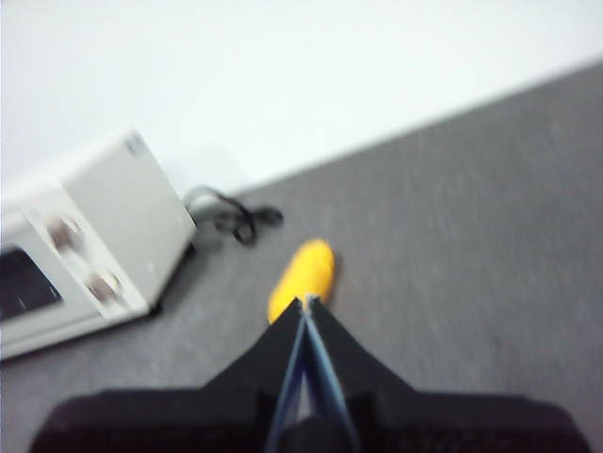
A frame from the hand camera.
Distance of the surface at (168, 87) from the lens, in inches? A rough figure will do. 30 in.
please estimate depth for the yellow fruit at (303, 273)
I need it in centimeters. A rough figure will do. 43 cm.
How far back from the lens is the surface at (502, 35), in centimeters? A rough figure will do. 66 cm.
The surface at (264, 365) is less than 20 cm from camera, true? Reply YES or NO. YES.
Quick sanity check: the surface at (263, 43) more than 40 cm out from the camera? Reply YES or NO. YES.
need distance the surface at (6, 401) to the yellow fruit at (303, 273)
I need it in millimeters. 405 mm.
